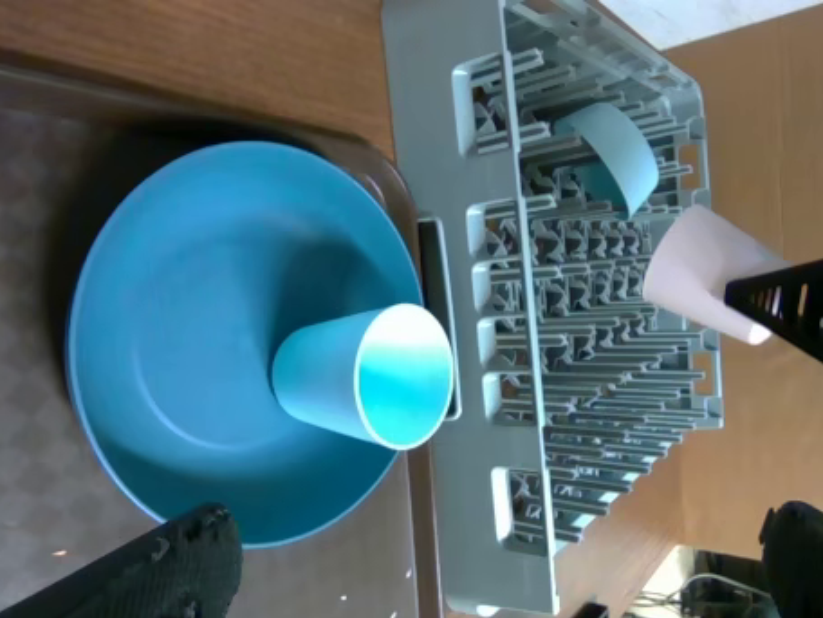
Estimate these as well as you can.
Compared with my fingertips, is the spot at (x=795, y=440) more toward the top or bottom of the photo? top
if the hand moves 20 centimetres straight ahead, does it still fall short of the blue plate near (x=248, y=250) yes
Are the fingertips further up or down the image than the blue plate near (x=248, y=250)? down
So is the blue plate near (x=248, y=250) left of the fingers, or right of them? left
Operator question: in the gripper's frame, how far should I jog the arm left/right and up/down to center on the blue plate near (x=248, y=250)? left: 14.1 centimetres; down: 3.5 centimetres
